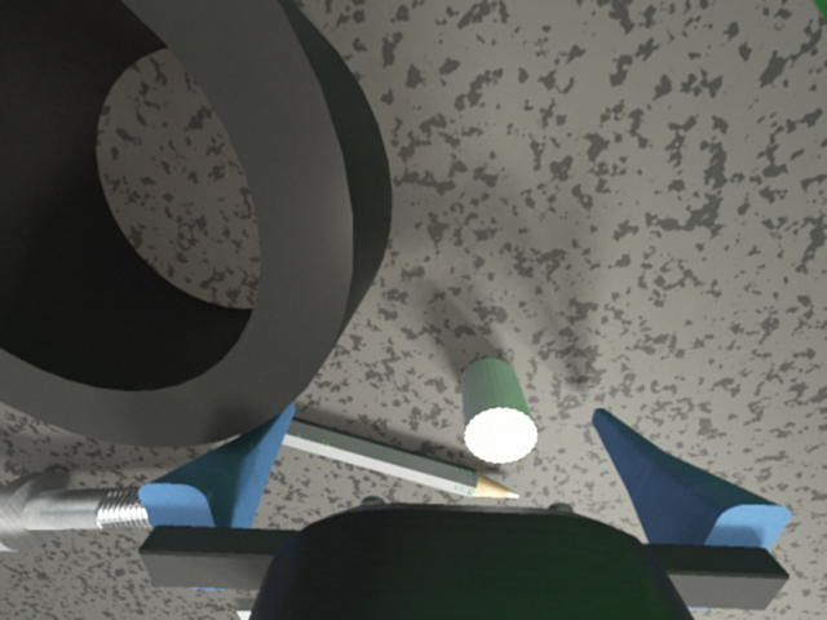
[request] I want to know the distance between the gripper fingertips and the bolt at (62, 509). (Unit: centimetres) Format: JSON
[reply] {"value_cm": 16.7}
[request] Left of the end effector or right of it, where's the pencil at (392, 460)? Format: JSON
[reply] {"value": "left"}
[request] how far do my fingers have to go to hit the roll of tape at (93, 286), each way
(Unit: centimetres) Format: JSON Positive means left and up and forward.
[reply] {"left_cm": 10.2, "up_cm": 4.7, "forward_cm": -0.5}
